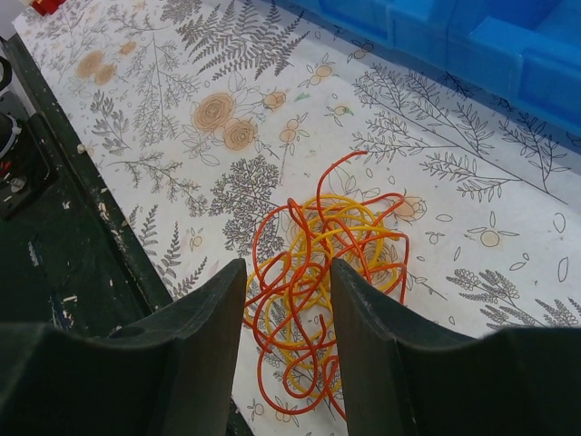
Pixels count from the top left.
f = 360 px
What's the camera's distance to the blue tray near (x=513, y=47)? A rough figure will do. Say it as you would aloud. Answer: One hundred sixty-seven millimetres
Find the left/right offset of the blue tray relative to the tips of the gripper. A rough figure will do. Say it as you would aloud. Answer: Right by one hundred six millimetres
